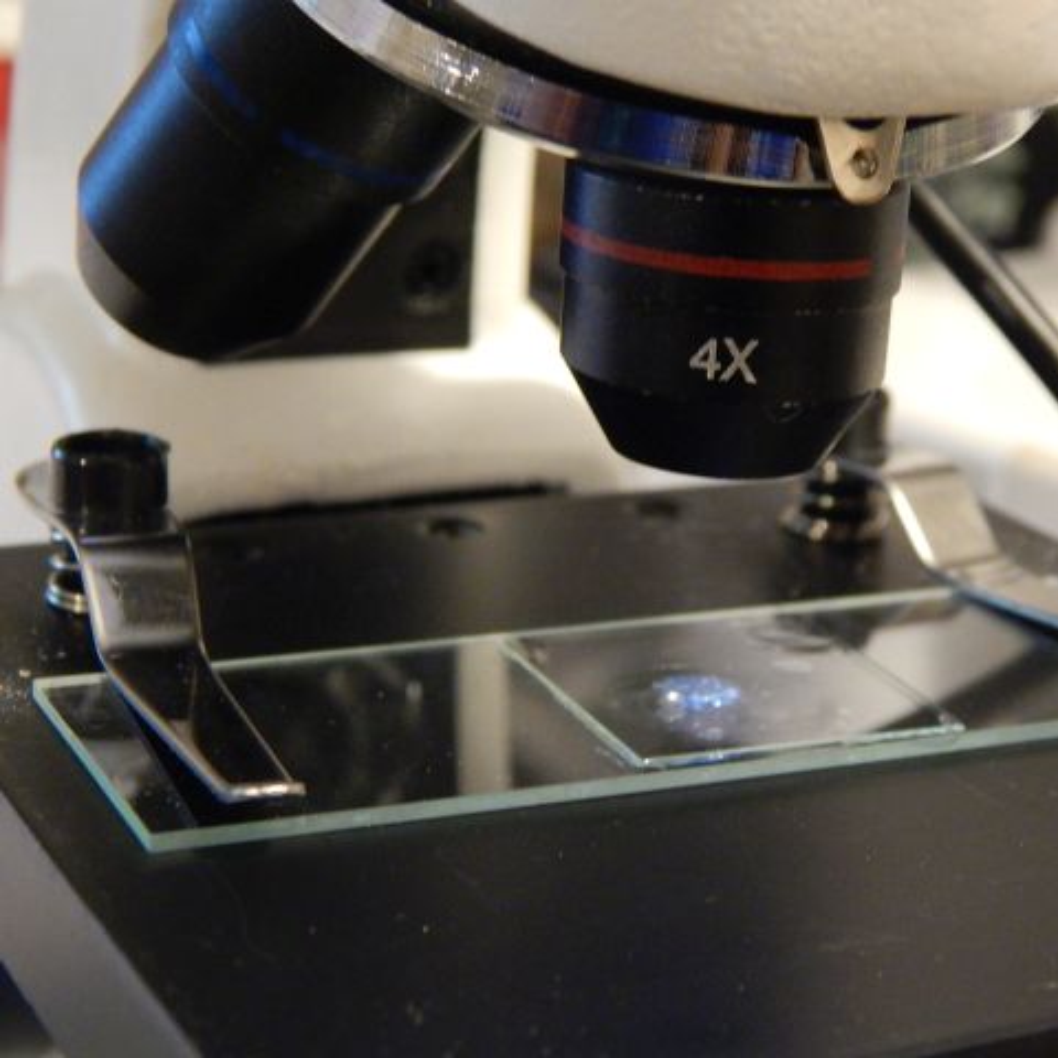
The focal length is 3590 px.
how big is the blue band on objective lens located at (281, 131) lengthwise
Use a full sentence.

The span of the blue band on objective lens located at (281, 131) along its longest direction is 0.019 m.

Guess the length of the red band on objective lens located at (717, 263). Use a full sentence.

The length of the red band on objective lens located at (717, 263) is about 0.019 m.

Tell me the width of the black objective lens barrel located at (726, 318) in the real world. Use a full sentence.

The physical width of the black objective lens barrel located at (726, 318) comes out to 0.021 m.

